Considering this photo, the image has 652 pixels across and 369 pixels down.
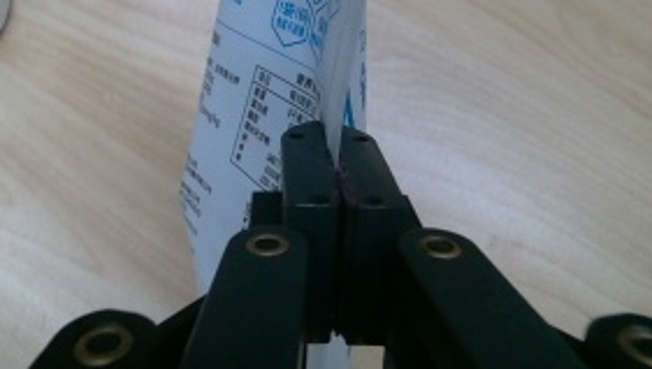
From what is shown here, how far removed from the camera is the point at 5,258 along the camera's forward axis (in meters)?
0.202

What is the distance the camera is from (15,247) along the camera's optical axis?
20.3 centimetres

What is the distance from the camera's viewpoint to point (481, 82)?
9.87 inches

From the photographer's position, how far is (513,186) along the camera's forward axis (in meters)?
0.246

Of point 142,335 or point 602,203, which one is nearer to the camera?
point 142,335

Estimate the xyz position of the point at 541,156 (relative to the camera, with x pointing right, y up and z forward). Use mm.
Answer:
(102, 14, 250)

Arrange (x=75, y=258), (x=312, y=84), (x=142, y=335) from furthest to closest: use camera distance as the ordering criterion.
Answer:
(x=75, y=258), (x=312, y=84), (x=142, y=335)

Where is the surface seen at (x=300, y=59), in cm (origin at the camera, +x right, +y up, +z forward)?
(-0.7, 3.2, 12.6)

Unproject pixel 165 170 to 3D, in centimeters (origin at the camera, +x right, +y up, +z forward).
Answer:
(-7.1, 0.6, 21.8)

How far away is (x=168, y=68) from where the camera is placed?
22.5cm

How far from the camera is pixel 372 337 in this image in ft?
0.280

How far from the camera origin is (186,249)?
21.5 cm

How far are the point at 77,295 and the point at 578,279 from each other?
0.728ft

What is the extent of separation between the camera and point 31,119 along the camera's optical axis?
211mm

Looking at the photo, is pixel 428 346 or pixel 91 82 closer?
pixel 428 346

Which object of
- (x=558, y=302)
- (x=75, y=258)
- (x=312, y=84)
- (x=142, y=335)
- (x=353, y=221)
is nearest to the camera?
(x=142, y=335)

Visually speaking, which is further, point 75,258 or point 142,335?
point 75,258

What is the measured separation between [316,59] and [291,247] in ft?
0.210

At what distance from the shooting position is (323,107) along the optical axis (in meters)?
0.119

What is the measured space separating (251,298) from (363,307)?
2.7cm

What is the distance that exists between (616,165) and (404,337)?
0.732ft

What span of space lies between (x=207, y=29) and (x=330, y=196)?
0.575 feet

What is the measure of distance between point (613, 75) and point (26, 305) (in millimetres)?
295
